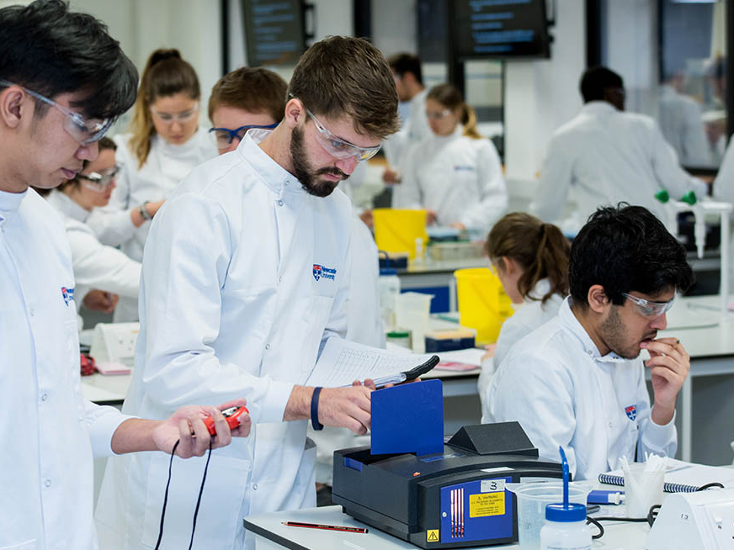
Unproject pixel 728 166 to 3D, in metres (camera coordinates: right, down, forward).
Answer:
(1.89, -0.57, 5.84)

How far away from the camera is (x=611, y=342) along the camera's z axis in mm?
2613

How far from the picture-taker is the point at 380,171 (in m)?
9.34

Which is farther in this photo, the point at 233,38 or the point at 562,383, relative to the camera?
the point at 233,38

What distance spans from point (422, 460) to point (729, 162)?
14.0 feet

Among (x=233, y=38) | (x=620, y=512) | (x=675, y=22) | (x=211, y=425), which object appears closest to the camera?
(x=211, y=425)

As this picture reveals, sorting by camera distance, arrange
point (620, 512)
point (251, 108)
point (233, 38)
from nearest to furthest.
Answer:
point (620, 512), point (251, 108), point (233, 38)

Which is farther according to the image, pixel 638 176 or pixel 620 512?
pixel 638 176

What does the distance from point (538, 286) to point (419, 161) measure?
3.66 metres

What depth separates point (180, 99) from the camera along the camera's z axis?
180 inches

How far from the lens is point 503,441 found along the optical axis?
217 cm

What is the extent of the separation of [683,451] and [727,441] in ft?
0.99

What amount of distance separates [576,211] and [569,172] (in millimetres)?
576

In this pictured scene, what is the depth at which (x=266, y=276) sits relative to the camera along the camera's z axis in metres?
2.21

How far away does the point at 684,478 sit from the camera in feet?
7.90

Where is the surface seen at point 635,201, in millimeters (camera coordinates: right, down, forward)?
(1471, -404, 6134)

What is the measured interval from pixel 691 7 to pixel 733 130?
95cm

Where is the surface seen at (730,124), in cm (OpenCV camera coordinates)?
(220, -91, 680)

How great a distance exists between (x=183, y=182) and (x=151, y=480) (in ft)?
1.99

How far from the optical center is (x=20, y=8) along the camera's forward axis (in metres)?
1.52

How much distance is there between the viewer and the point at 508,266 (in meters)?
3.58

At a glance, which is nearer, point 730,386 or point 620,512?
point 620,512

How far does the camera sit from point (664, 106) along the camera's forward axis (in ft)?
24.8
